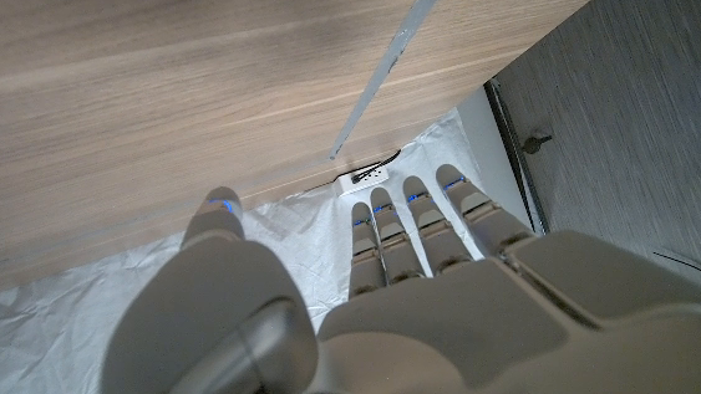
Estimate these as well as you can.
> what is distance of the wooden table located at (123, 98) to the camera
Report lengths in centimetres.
approx. 17.0 centimetres
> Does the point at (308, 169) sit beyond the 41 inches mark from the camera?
nope
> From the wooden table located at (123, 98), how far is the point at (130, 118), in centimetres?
approx. 2.5 centimetres
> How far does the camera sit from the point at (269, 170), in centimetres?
approx. 45.5 centimetres
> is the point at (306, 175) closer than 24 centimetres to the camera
nope
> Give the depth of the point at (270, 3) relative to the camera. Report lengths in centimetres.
approx. 14.8 centimetres
